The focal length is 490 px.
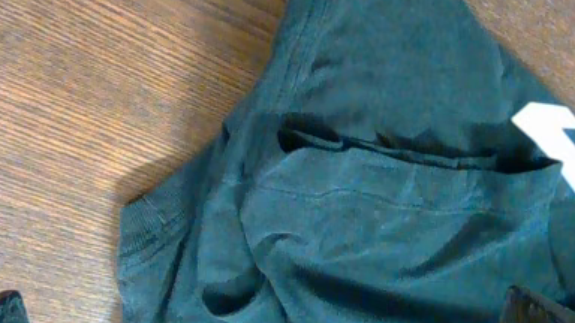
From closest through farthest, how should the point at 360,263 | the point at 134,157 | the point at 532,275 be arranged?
the point at 134,157 < the point at 360,263 < the point at 532,275

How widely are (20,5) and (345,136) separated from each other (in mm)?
144

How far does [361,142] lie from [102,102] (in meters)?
0.12

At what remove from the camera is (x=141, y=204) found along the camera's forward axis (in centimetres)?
21.1

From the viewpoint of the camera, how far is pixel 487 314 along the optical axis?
0.29m

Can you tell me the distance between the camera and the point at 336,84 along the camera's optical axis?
21.2 centimetres

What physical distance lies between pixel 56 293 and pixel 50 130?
0.08m

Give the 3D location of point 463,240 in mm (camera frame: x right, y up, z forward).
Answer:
(92, -41, 260)

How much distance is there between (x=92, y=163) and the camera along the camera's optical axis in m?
0.21

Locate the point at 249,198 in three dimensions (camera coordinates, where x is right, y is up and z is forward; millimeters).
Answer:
(-16, -15, 205)

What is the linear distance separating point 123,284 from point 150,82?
0.09 m

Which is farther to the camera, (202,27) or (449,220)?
(449,220)

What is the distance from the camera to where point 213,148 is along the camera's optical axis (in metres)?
0.22

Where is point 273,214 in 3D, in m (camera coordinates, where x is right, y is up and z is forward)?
(-0.006, -0.023, 0.210)

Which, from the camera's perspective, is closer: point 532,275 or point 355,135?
point 355,135

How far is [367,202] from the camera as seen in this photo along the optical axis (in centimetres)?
23.2

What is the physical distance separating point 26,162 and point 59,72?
4.0cm

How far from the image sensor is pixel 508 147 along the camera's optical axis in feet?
0.90

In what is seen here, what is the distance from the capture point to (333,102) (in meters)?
0.21

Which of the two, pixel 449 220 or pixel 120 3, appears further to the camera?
pixel 449 220

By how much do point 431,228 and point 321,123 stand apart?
86 millimetres

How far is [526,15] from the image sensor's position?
0.885 ft

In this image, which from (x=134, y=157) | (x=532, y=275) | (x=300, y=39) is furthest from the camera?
(x=532, y=275)
